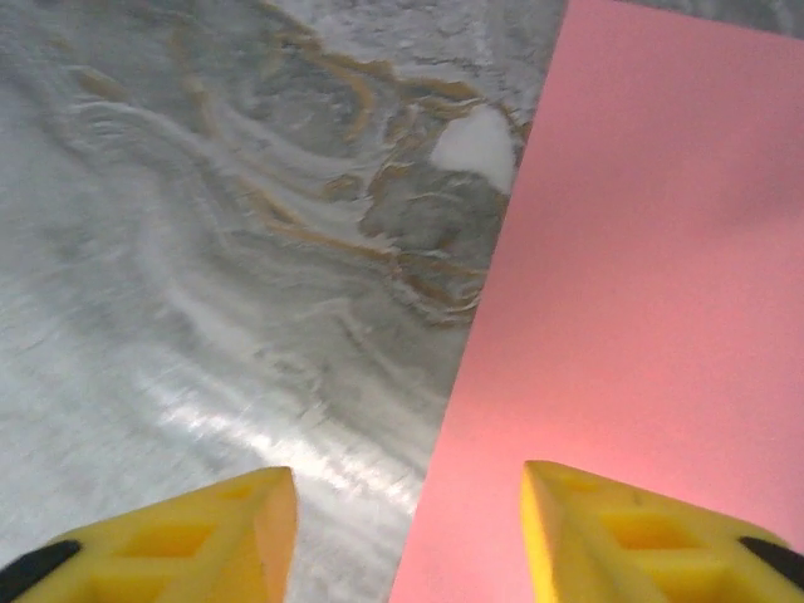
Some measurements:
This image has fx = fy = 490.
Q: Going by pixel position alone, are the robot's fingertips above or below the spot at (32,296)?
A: Below.
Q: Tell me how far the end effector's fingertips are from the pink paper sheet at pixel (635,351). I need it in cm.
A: 6.8 cm.
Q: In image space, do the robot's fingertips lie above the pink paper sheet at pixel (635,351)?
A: No.
